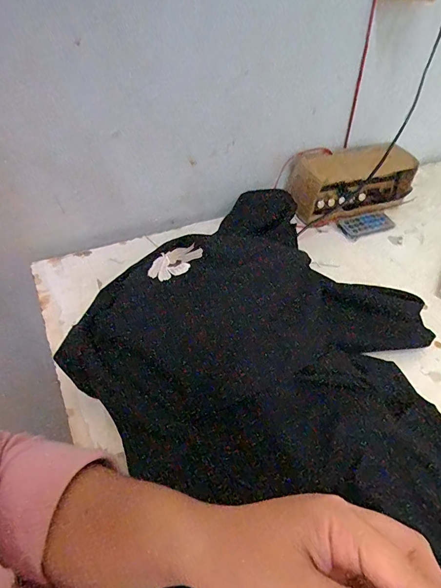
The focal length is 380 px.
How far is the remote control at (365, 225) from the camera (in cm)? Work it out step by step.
Edges: (341, 231), (390, 219)
Actual size parallel to the image plane ≈ 7.7 cm
Size in pixels = √((390 - 341)² + (231 - 219)²) = 50 px
Distance from the camera = focal length · actual size / size in pixels = 380 · 7.7 / 50 = 58.5 cm
